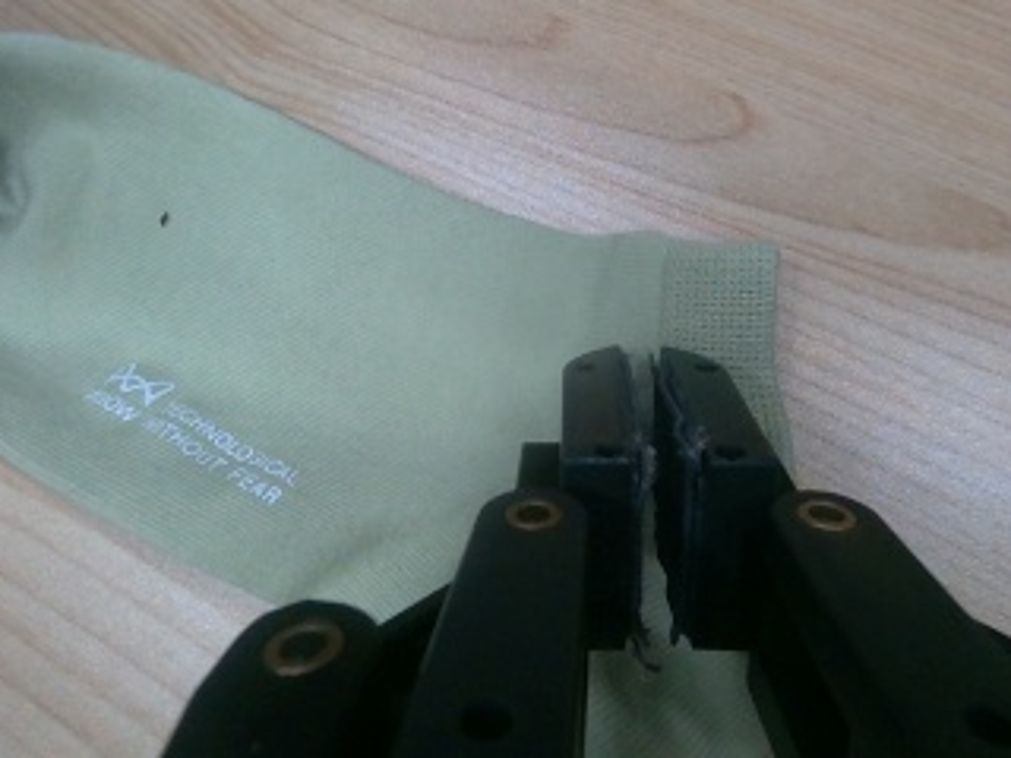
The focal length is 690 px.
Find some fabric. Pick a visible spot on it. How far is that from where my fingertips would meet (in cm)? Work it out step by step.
Where the fingertips would meet: pixel (625, 418), depth ≈ 11.2 cm
Fabric: pixel (254, 339), depth ≈ 12.4 cm
Ahead = object depth - fingertip depth = 12.4 - 11.2 = 1.2 cm
Right of the fingertips ≈ -6.6 cm
Down from the fingertips ≈ -1.4 cm
Total distance = sqrt(ahead^2 + right^2 + down^2) = sqrt(1.2^2 + (-6.6)^2 + (-1.4)^2) = 6.9 cm
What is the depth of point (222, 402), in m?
0.122
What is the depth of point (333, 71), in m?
0.138
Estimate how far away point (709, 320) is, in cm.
9.8
